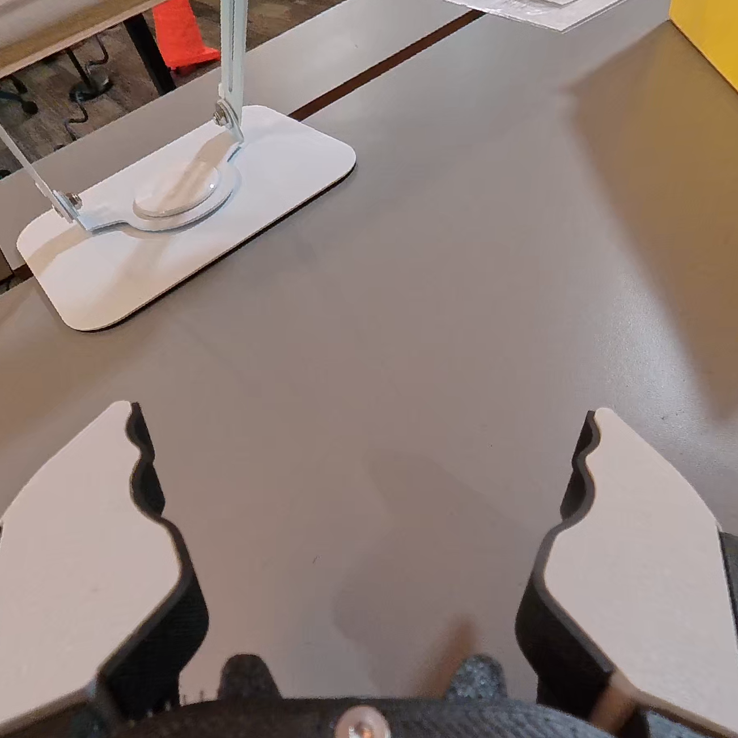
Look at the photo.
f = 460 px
Tell me if the bare grey table @ [415, 293] is nearer to the camera than 200 millimeters.
a) Yes b) No
=> b) No
Which is closer to where the photo was taken from, the surface at [75, 191] or the surface at [98, 398]?
a) the surface at [98, 398] b) the surface at [75, 191]
=> a) the surface at [98, 398]
In terms of distance to the camera, which is greater: the surface at [526, 404] or the surface at [660, 62]?
a) the surface at [660, 62] b) the surface at [526, 404]
=> a) the surface at [660, 62]
Now determine: the white tablet stand @ [185, 216] or the surface at [305, 45], which is farther from the camera?
a) the white tablet stand @ [185, 216] b) the surface at [305, 45]
=> b) the surface at [305, 45]
Tell me the distance from the camera to the surface at [423, 565].
a) 102 millimeters b) 162 millimeters c) 408 millimeters d) 257 millimeters
=> b) 162 millimeters
Guess how far the surface at [660, 64] is from the lens.
a) 105 millimeters b) 235 millimeters c) 157 millimeters d) 351 millimeters
=> d) 351 millimeters
Please estimate how far the surface at [98, 398] lies from the bare grey table @ [415, 293].
a) 90 millimeters b) 179 millimeters
=> b) 179 millimeters
What's the straight distance from the white tablet stand @ [185, 216] over to the surface at [305, 45]?
a) 432 millimeters b) 281 millimeters
=> b) 281 millimeters
